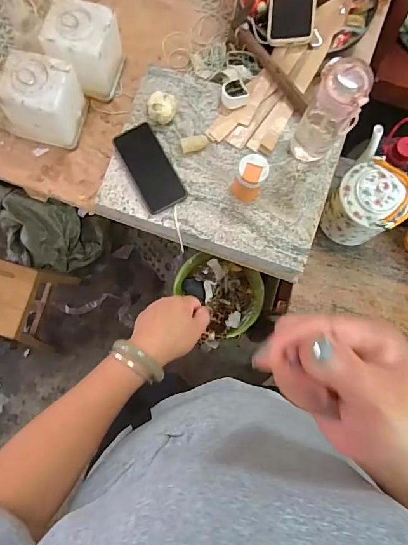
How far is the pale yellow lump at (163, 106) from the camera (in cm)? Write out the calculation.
Opposite edges: (161, 91), (161, 126)
True size ≈ 6.4 cm
Apparent size = 126 - 91 = 35 px
Focal length ≈ 370 px
Distance = focal length * true size / apparent size = 370 * 6.4 / 35 = 67.7 cm
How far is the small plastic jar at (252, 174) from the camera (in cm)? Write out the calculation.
Opposite edges: (258, 153), (241, 202)
True size ≈ 8.8 cm
Apparent size = sqrt((258 - 241)^2 + (202 - 153)^2) = 52 px
Distance = focal length * true size / apparent size = 370 * 8.8 / 52 = 62.6 cm
